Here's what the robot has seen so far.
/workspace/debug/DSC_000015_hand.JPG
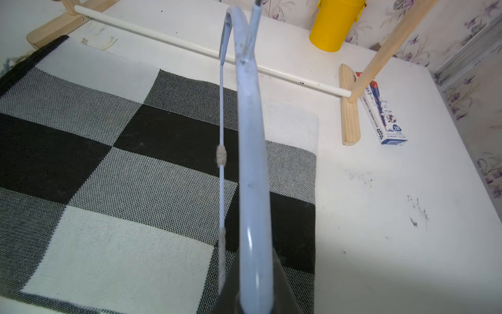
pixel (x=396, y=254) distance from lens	24.5 cm
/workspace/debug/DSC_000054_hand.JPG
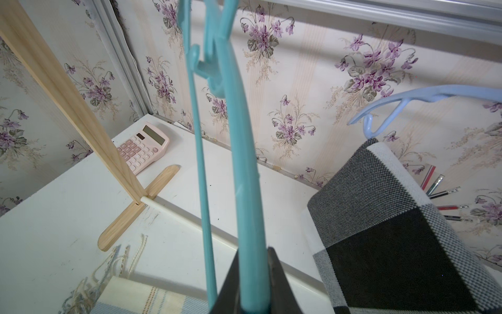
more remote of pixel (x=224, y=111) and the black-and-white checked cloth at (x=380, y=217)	pixel (x=224, y=111)
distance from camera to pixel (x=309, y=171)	50.5 cm
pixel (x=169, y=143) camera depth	55.0 cm
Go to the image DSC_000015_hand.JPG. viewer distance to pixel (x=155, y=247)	18.8 cm
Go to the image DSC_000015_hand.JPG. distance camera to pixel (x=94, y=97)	25.1 cm
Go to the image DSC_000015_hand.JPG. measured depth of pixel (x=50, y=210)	18.4 cm
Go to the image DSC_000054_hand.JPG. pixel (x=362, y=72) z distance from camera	31.9 cm
